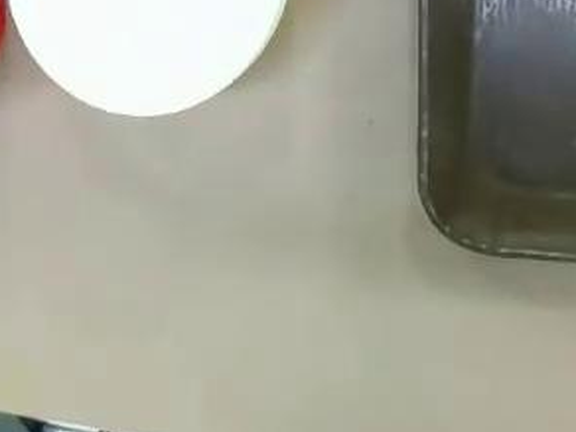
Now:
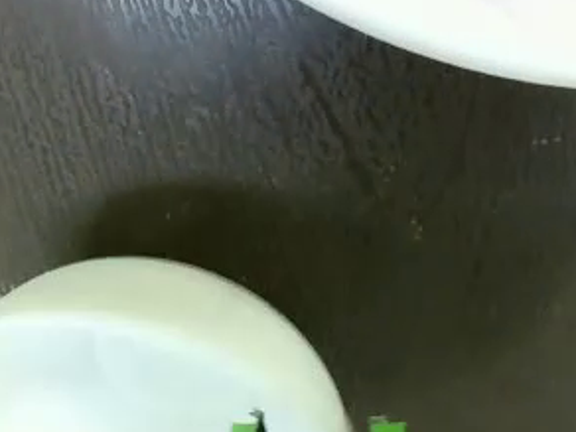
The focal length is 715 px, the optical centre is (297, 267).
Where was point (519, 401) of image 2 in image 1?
out of view
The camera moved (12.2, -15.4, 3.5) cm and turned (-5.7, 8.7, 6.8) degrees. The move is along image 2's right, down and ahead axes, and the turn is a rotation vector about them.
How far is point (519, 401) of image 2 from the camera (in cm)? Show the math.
Same point in image 1: out of view, so can't triangulate
Depth ~ 21.5 cm
